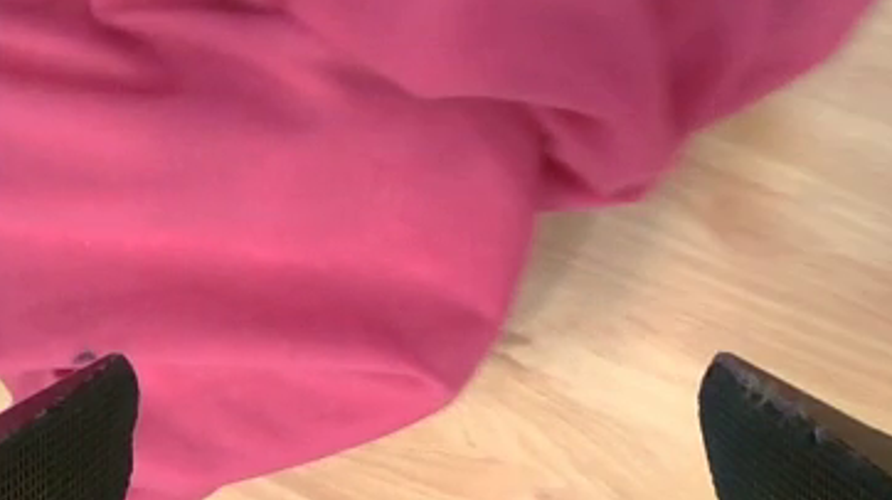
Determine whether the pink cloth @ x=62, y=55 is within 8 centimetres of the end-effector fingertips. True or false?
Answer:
false
